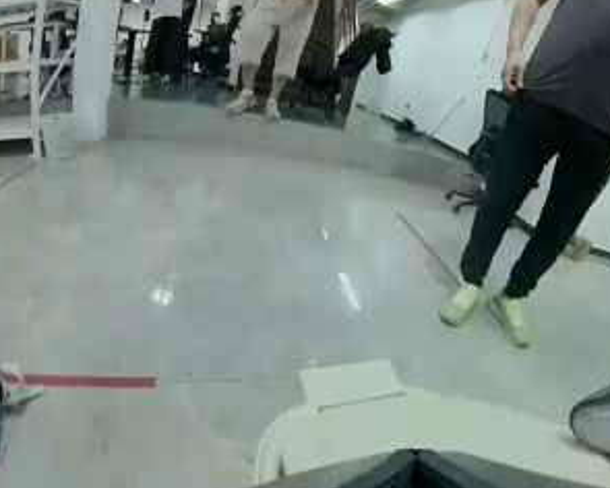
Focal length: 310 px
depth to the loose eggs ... Not found
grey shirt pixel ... x=598, y=44
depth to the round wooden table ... Can't see any round wooden table
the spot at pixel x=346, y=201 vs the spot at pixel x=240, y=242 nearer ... The spot at pixel x=240, y=242
